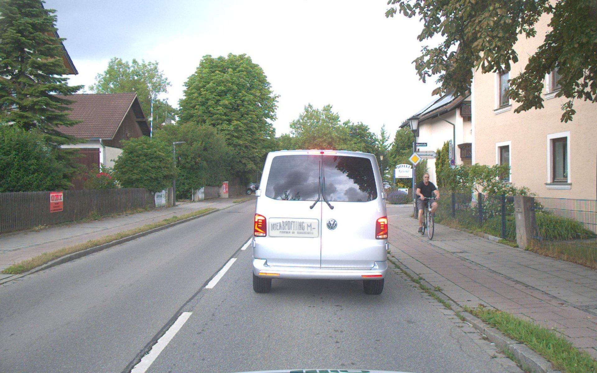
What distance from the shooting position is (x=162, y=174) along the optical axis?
85.1 ft

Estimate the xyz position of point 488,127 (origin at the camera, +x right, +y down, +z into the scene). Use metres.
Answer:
(7.70, -2.21, 20.95)

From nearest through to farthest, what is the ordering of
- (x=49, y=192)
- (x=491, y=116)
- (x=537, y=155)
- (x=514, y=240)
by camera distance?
1. (x=514, y=240)
2. (x=49, y=192)
3. (x=537, y=155)
4. (x=491, y=116)

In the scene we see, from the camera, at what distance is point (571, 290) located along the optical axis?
6941mm

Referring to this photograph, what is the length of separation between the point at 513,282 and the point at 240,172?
44880mm

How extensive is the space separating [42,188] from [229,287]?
424 inches

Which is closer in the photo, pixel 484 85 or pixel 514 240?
pixel 514 240

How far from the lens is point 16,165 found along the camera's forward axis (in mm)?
14847

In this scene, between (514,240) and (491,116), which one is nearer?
(514,240)

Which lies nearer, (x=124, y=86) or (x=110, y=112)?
(x=110, y=112)

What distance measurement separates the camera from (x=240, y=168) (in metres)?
50.6

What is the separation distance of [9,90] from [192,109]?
33.7 m

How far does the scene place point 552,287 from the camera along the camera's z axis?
714 cm

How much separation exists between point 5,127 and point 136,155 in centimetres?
1027

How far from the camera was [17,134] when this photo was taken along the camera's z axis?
49.2ft

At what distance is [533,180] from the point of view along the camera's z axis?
17481mm

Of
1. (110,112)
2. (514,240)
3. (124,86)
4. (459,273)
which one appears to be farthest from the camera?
(124,86)

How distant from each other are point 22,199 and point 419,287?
37.5 ft

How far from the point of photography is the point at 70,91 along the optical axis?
17703 millimetres

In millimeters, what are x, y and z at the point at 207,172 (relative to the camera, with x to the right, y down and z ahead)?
(-7779, -829, 40757)

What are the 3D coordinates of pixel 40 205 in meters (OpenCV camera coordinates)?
(-7.79, 0.64, 14.92)

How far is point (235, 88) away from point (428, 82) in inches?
1729

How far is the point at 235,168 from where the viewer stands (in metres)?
50.4
